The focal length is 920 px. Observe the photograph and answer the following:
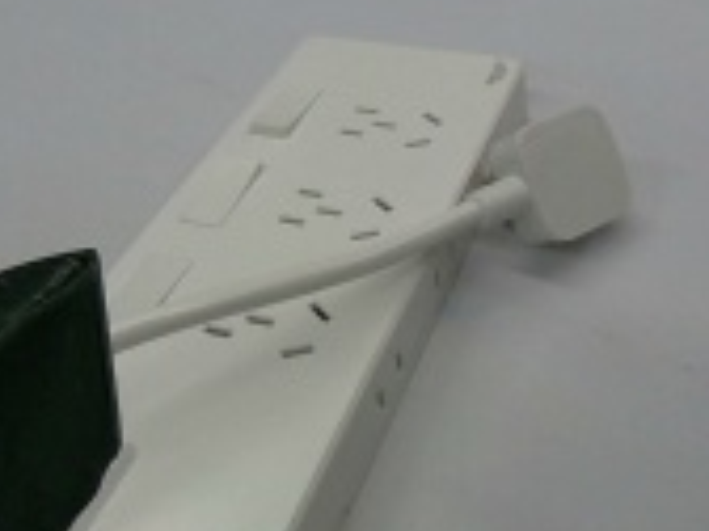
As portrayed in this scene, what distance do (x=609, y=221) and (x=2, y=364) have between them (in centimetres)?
22.1

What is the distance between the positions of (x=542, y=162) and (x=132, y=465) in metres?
0.135

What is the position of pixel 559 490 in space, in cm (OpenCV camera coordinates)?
(5.0, 5.5, 22.1)

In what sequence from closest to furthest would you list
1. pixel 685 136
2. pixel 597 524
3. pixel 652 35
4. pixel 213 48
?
1. pixel 597 524
2. pixel 685 136
3. pixel 652 35
4. pixel 213 48

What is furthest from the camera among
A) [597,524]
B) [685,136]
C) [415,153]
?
[685,136]

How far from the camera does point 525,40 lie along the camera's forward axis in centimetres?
36.9

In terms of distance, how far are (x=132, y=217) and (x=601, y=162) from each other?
157 millimetres

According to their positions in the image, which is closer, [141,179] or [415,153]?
[415,153]

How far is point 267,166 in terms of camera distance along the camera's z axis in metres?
0.291

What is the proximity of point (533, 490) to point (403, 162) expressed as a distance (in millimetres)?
109

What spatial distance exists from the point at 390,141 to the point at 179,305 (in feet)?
0.311

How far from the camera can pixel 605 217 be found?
0.881 ft

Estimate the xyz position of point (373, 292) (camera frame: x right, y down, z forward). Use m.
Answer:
(0.006, 0.007, 0.244)

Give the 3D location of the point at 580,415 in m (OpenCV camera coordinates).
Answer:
(0.059, 0.039, 0.236)

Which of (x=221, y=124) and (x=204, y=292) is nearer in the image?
(x=204, y=292)

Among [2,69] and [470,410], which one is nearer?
[470,410]

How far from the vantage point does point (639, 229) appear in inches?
11.08

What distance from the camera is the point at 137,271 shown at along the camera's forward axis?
0.864 feet

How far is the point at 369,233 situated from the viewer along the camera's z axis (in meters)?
0.262

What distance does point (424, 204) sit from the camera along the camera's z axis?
26.7cm

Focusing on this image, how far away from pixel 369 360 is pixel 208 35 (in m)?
0.224

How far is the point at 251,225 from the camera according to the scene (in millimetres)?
270

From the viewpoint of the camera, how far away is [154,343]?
0.242 m
